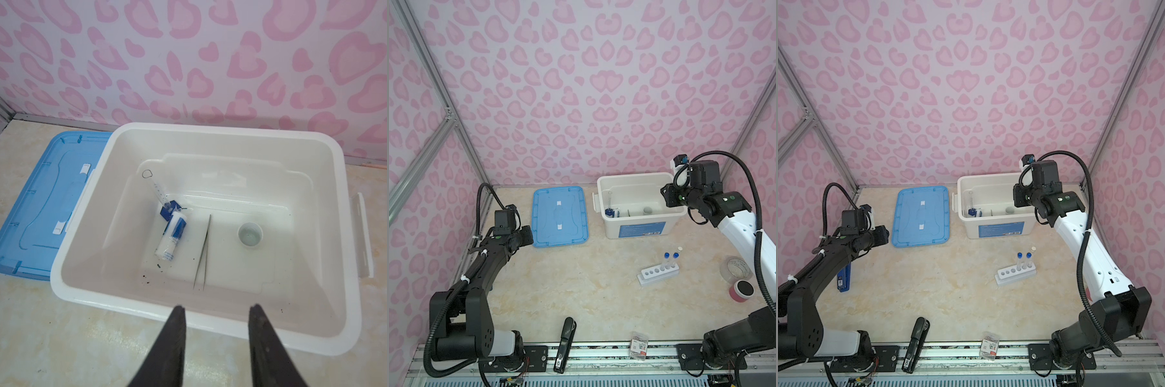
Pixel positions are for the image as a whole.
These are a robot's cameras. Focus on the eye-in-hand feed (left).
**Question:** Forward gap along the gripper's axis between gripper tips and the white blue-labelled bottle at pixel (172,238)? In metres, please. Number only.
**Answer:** 0.258

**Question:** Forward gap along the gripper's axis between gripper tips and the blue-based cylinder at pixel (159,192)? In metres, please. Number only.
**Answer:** 0.339

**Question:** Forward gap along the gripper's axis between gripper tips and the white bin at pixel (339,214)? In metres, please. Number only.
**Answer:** 0.139

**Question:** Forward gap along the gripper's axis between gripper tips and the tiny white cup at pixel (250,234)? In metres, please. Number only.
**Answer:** 0.271

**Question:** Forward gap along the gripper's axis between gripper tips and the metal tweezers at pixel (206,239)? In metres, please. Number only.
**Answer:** 0.273

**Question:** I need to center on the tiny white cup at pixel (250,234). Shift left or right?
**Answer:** right

